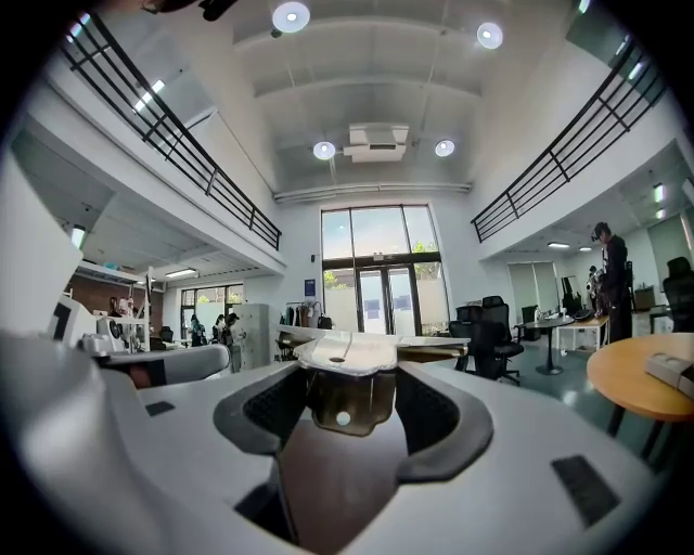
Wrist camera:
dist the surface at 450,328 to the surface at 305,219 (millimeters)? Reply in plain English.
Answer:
A straight line from the surface at 450,328 to the surface at 305,219 would be 4683 millimeters long.
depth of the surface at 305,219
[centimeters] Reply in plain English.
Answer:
Along the camera's viewing axis, the surface at 305,219 is 475.0 centimeters out.
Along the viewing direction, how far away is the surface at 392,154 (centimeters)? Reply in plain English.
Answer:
In this image, the depth of the surface at 392,154 is roughly 368.5 centimeters.
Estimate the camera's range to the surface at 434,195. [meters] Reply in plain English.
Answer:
Measured from the camera, the surface at 434,195 is 4.728 meters away.
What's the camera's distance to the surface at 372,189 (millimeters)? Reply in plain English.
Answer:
The depth of the surface at 372,189 is 4495 millimeters.
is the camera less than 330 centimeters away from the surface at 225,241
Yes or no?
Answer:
yes
